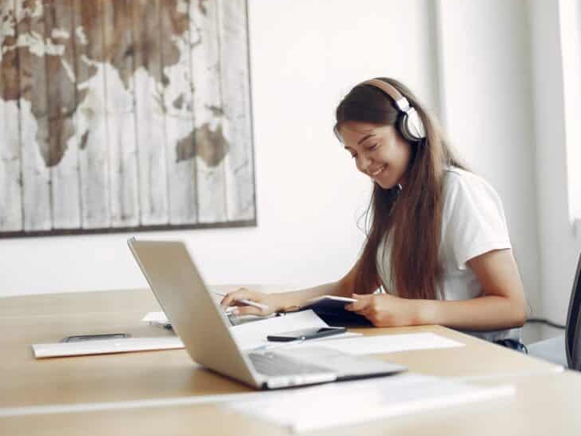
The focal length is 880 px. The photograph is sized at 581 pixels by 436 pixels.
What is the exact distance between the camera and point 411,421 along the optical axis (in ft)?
2.73

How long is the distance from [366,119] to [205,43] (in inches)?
87.7

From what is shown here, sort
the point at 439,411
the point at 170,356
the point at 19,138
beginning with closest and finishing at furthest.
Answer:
the point at 439,411 < the point at 170,356 < the point at 19,138

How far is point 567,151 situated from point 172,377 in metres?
3.08

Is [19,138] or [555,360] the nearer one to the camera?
[555,360]

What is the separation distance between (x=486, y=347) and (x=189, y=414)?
1.67 ft

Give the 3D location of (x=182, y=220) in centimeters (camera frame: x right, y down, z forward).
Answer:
(-50, 1, 406)

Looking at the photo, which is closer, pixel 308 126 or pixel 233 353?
pixel 233 353

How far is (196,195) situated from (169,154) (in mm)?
226

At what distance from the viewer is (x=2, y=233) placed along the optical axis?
3.94m

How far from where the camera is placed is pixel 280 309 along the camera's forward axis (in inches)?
75.3

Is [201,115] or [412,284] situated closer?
[412,284]

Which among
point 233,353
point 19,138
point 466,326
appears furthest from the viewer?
point 19,138

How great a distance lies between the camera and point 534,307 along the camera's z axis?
4207 millimetres

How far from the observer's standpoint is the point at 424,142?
6.52ft

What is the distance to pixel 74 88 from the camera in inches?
157

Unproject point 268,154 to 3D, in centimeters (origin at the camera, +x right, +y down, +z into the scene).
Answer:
(-10, -30, 416)

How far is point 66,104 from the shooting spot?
399 centimetres

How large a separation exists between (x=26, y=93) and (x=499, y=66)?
222 cm

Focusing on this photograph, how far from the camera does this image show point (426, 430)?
0.80 meters

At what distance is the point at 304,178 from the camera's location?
4.18 metres

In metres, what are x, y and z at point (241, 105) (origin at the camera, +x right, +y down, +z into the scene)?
(-0.23, -0.53, 4.12)

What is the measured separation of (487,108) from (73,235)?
2042mm
